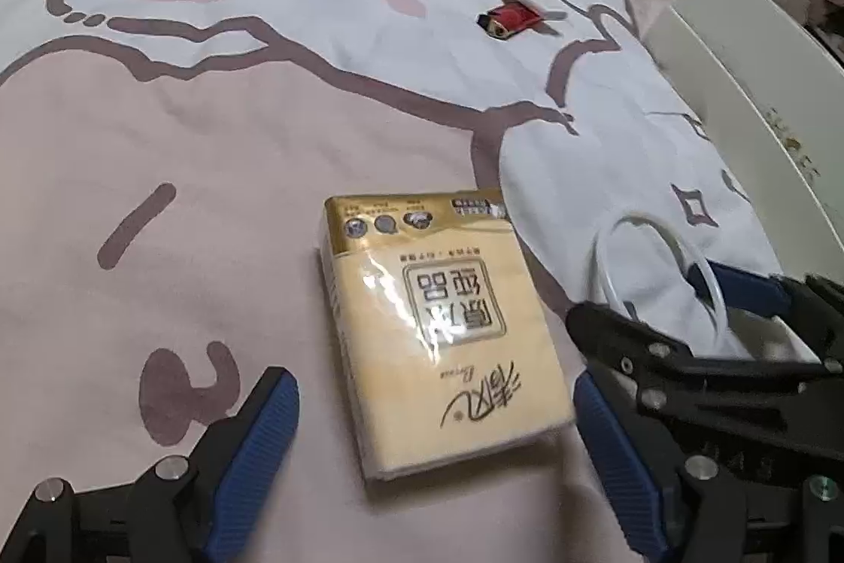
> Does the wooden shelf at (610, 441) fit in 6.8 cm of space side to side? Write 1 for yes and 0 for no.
no wooden shelf in view
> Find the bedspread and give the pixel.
(62, 227)
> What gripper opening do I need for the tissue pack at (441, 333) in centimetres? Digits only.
5.3
